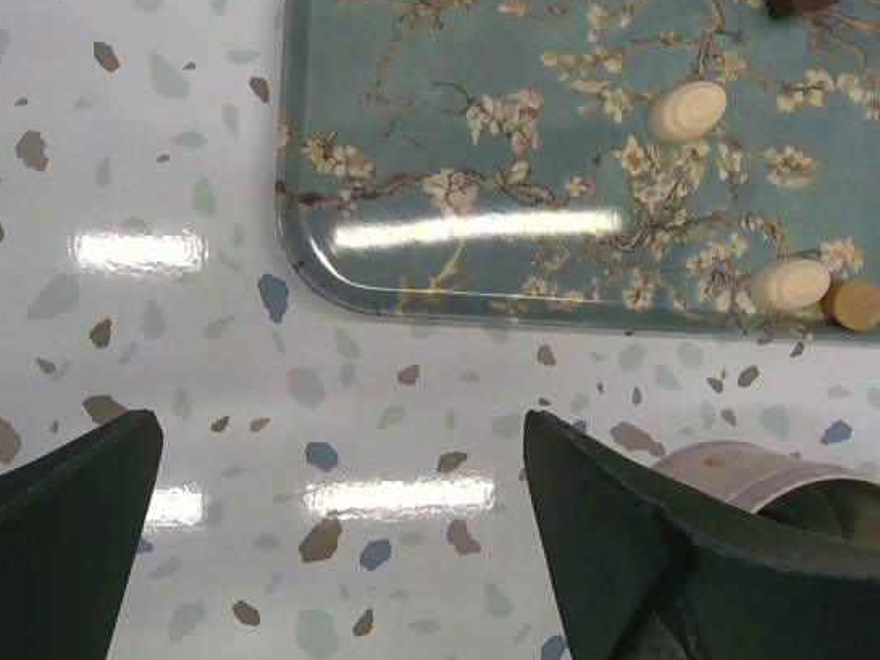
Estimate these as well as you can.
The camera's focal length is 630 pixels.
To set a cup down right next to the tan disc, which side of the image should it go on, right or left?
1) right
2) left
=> 1
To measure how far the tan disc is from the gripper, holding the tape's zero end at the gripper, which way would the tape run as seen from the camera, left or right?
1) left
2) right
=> 2
